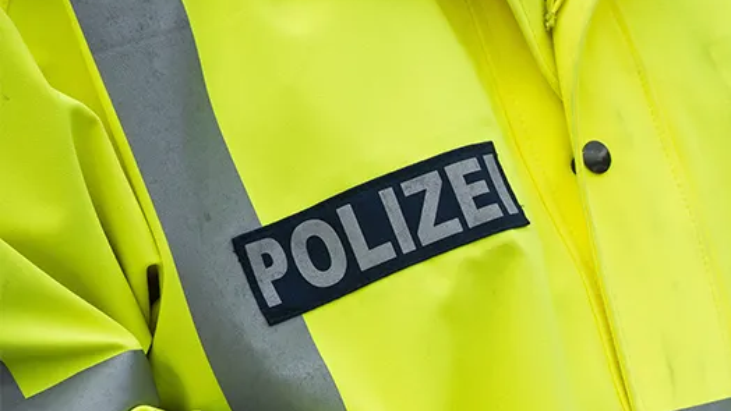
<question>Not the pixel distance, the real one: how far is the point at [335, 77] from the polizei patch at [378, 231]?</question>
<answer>7.1 cm</answer>
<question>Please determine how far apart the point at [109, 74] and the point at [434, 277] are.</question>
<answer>16.8 cm</answer>
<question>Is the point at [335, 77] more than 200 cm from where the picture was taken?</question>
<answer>No</answer>
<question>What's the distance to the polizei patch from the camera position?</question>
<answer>93.9 cm</answer>
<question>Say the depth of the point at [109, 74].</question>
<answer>92.7 cm</answer>
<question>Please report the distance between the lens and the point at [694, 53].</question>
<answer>104.1 cm</answer>
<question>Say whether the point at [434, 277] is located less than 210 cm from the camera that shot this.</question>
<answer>Yes</answer>
